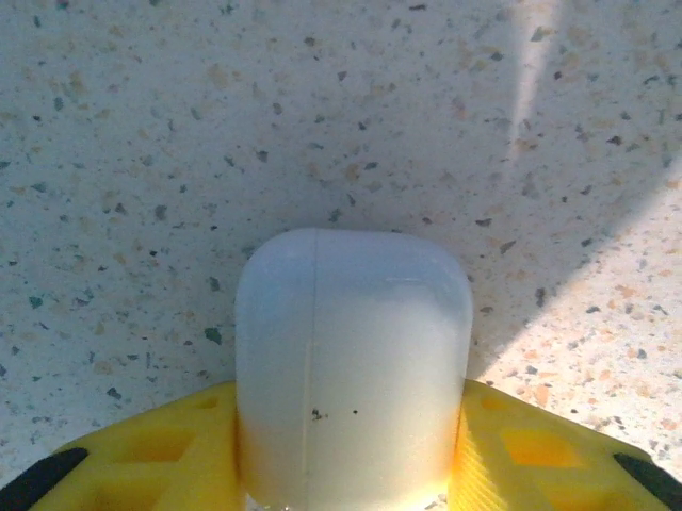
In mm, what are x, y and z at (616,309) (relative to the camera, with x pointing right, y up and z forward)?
(62, -12, 93)

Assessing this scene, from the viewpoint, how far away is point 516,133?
0.084 m

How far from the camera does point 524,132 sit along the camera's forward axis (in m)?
0.084

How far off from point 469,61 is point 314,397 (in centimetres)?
6.9

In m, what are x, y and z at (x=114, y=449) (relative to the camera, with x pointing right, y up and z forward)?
(-0.035, -0.030, 0.063)

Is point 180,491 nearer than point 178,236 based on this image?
Yes

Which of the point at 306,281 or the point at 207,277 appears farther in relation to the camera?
the point at 207,277

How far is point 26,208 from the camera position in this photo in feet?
0.279

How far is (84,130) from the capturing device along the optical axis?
0.082 metres

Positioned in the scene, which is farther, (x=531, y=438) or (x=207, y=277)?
(x=207, y=277)

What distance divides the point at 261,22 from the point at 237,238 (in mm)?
42

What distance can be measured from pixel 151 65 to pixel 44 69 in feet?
0.068

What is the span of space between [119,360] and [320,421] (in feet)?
0.170

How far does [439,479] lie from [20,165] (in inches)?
4.05

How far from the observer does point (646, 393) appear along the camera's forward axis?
0.098m

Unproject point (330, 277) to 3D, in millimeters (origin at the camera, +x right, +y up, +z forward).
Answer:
(-2, -4, 69)

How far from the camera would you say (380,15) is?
78mm

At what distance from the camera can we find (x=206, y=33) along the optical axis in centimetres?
7.8

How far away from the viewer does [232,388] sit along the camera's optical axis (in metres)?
0.083

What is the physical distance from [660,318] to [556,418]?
4.5 centimetres

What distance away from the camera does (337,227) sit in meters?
0.088
